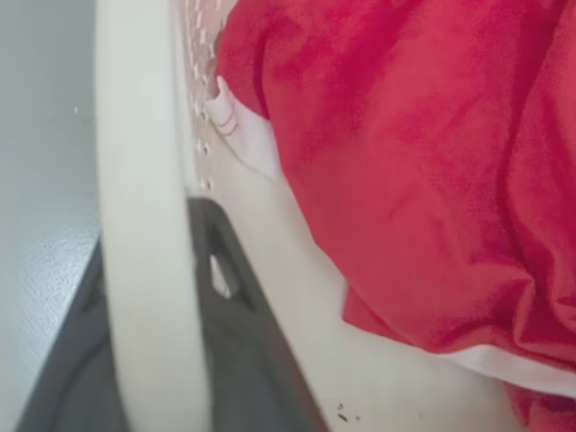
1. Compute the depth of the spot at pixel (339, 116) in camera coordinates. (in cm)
20.5
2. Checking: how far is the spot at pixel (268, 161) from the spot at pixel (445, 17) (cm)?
7.3
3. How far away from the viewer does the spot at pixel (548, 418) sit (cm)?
20.8
